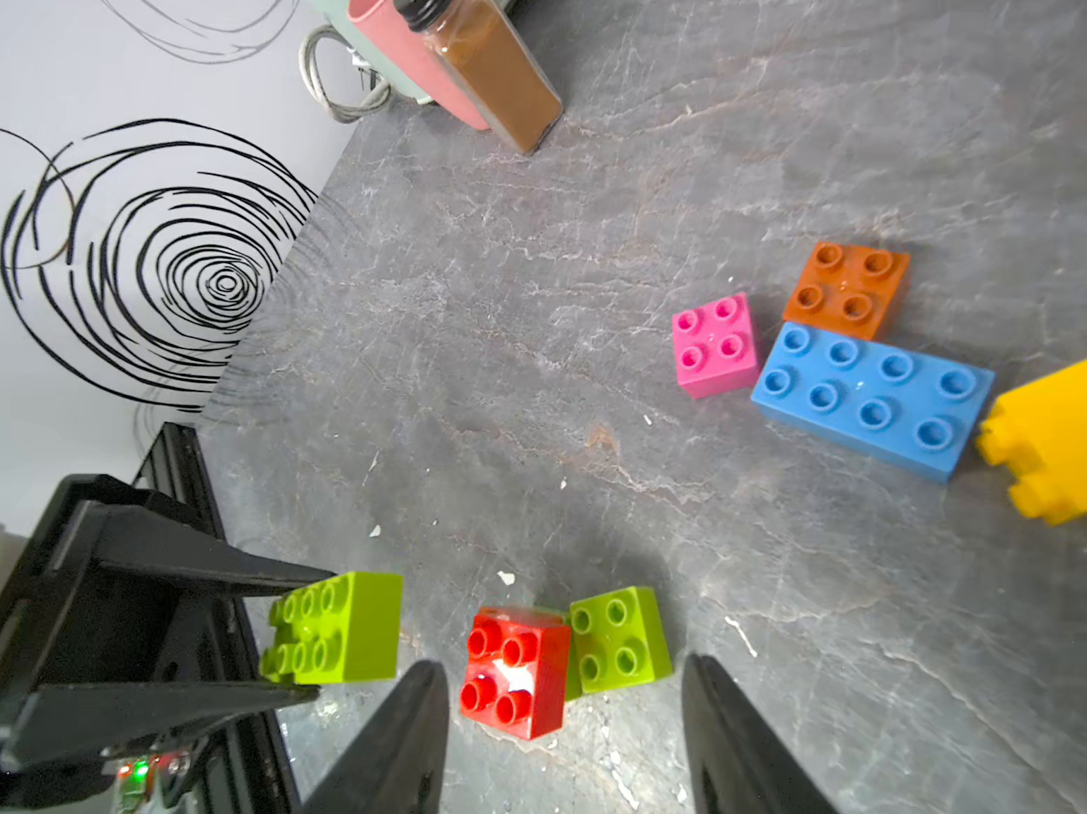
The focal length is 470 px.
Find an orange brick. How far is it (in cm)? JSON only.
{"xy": [847, 292], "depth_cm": 17.1}
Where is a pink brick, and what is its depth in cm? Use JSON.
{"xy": [715, 336], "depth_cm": 19.5}
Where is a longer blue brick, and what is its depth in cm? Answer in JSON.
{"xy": [894, 401], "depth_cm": 15.3}
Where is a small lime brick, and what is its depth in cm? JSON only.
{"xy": [621, 654], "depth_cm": 17.8}
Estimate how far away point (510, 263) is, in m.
0.31
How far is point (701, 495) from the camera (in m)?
0.20
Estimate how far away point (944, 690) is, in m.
0.14
